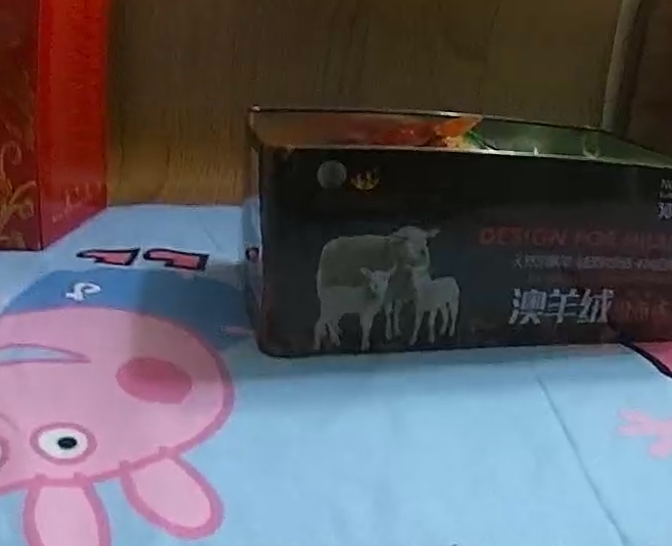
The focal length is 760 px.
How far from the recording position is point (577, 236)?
306 millimetres

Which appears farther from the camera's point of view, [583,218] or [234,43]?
[234,43]

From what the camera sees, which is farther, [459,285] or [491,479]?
[459,285]

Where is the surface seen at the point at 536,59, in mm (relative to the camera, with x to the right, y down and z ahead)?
(139, -158, 523)

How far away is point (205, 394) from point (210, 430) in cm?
2.5

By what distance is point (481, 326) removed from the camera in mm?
310

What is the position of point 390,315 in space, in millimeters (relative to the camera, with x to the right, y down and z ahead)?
(22, 17, 300)

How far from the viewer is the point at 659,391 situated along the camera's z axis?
11.25 inches

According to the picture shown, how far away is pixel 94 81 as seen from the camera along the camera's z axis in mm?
467

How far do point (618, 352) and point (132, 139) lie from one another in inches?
14.70

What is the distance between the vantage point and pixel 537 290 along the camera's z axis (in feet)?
1.02

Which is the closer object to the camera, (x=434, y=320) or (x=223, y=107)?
(x=434, y=320)

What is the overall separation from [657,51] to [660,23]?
0.02 meters

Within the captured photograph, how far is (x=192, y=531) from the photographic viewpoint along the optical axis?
0.20m

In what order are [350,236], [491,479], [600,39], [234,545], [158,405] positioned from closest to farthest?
[234,545] < [491,479] < [158,405] < [350,236] < [600,39]

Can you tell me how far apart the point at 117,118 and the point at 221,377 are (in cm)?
31.4

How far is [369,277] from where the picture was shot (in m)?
0.29

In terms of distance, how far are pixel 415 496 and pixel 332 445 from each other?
0.119ft

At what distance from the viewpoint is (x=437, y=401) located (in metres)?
0.27

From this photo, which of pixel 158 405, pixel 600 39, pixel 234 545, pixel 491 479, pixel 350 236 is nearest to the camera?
pixel 234 545

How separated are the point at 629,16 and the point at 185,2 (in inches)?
12.42

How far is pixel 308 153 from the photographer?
0.27 m

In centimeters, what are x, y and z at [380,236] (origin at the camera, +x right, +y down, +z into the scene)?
(1.7, -1.4, 28.9)
